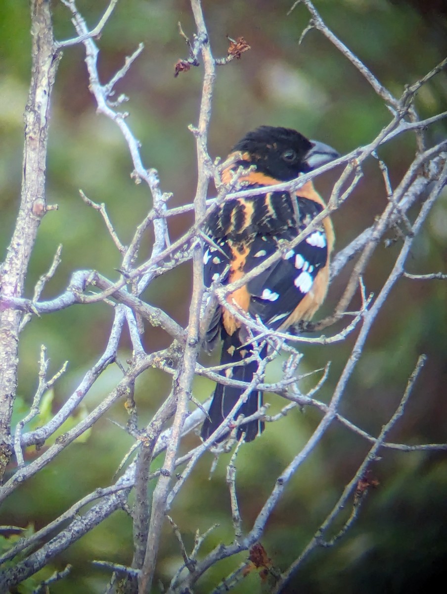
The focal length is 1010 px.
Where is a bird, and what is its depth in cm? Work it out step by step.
Position in the image: (253, 246)
Opposite edges: (222, 439), (286, 127)
Apparent size = sqrt((286 - 222)**2 + (439 - 127)**2) = 318 px
Real size ~ 16.5 cm
Distance = focal length * real size / apparent size = 1010 * 16.5 / 318 = 52.4 cm
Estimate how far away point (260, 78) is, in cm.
45.9
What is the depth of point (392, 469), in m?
0.45
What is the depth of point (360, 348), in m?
0.45
